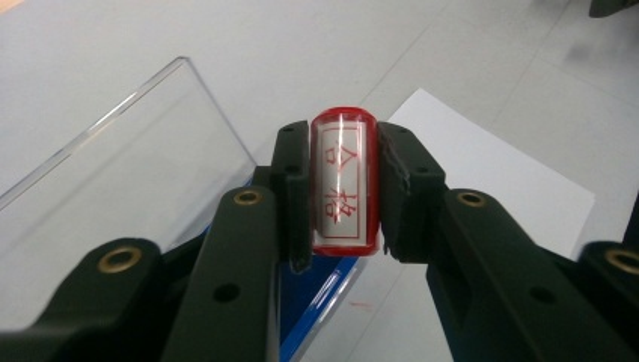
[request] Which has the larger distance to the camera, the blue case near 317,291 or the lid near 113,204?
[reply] It would be the lid.
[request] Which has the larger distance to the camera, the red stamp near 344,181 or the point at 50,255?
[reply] It would be the point at 50,255.
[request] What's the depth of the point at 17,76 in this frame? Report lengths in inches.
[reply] Estimated at 10.0 in.
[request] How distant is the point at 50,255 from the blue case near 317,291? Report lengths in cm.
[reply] Best guess: 16.3 cm.
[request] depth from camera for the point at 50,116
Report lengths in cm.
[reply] Around 23.8 cm.
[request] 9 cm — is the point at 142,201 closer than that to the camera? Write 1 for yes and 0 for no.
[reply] 0
